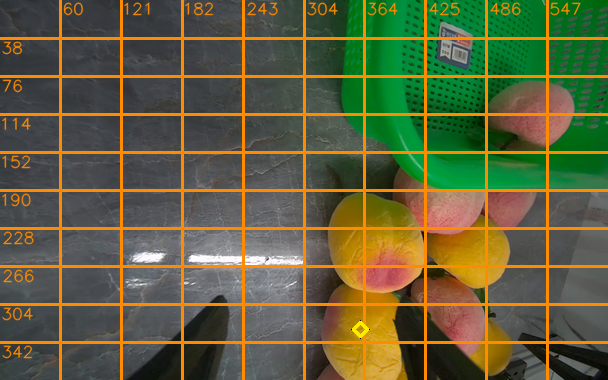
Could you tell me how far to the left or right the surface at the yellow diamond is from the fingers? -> 1.6 in to the right
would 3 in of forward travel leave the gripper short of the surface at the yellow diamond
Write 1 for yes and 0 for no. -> 0
